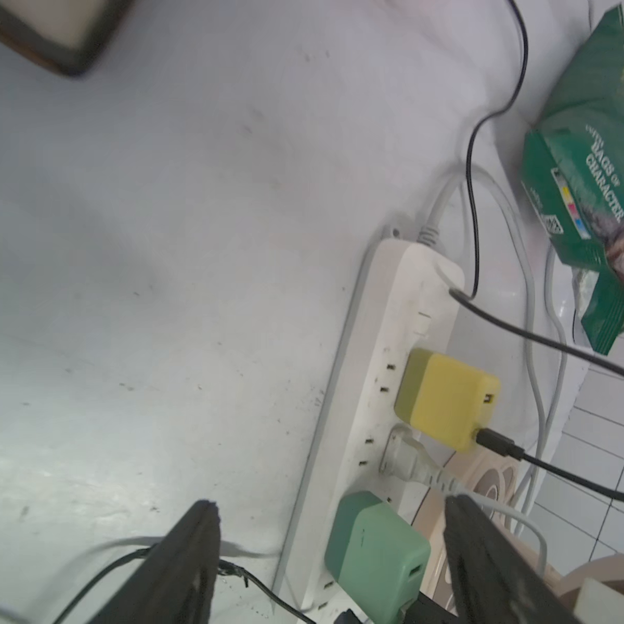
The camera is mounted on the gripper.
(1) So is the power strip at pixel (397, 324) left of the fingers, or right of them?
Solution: Right
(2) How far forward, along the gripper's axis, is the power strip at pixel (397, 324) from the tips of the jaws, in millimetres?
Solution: 117 mm
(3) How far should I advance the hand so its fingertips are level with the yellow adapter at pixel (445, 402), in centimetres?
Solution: 9.1 cm
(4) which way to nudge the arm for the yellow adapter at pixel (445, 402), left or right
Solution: Right
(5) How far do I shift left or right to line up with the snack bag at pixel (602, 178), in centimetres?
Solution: 19.3 cm right
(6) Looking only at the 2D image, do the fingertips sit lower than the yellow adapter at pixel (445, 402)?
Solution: Yes
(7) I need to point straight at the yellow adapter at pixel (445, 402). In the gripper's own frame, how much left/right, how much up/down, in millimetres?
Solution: 74 mm right / 43 mm down
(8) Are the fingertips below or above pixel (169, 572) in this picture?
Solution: Above
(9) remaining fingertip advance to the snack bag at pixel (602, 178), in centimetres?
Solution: 18.3 cm
